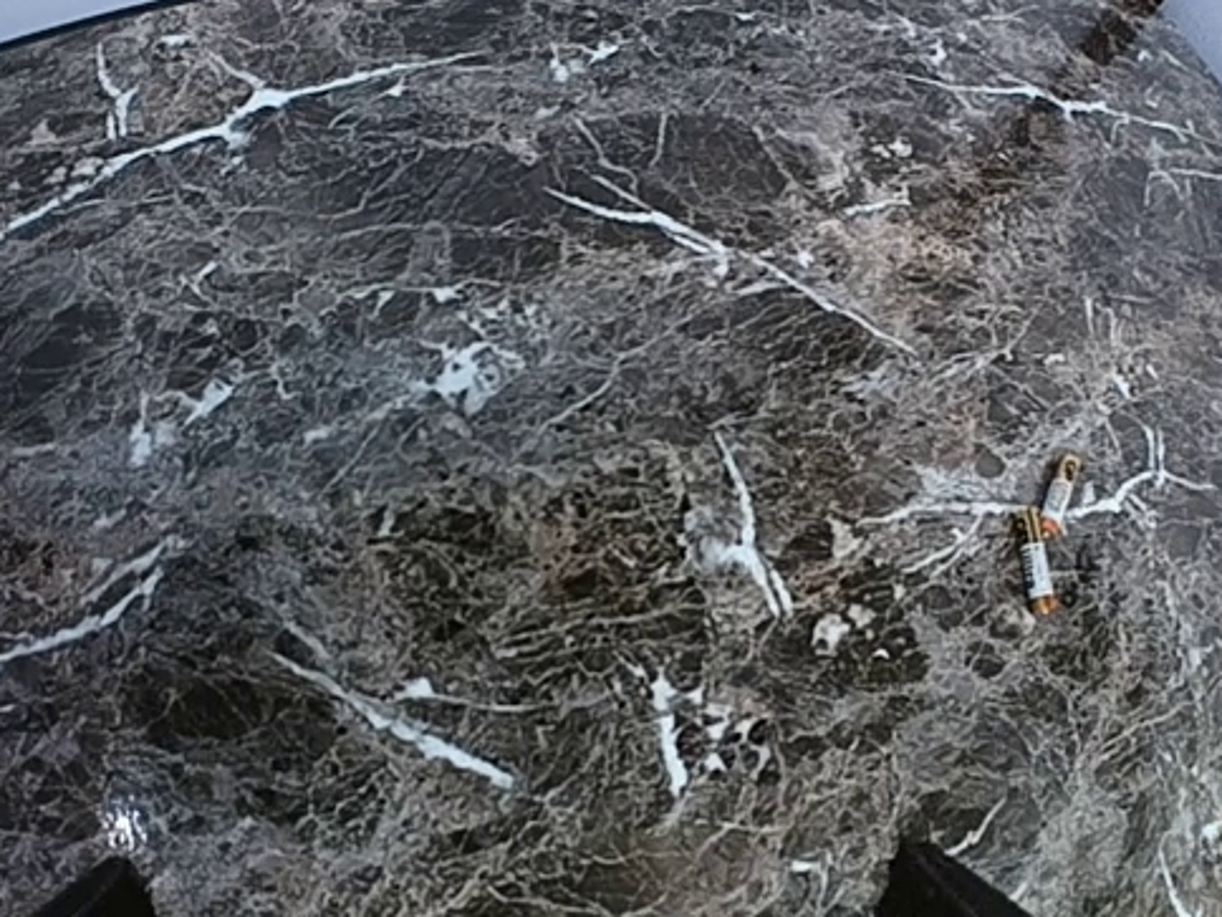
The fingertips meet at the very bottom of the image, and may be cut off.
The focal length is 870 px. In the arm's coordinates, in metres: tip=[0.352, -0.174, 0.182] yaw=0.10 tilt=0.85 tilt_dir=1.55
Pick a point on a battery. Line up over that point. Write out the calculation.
Battery: at (1069, 468)
Going straight down, the gripper lands at: (444, 858)
Error right in the image ~ 0.268 m
Error up in the image ~ 0.136 m
Image right, in the arm's axes = (cos(yaw), sin(yaw)) = (cos(0.10), sin(0.10)) = (0.995, 0.100)
Image up, in the arm's axes = (-sin(yaw), cos(yaw)) = (-0.100, 0.995)
Move = error right * image right + error up * image up = 0.268 * (0.995, 0.100) + 0.136 * (-0.100, 0.995) = (0.253, 0.162) m
New position = tip + move = (0.352, -0.174) + (0.253, 0.162) = (0.605, -0.012) m
Distance to move = sqrt(0.253**2 + 0.162**2) = 0.300 m
Lined up before moving (within 0.02 m)? 0.300 >= 0.02, so no
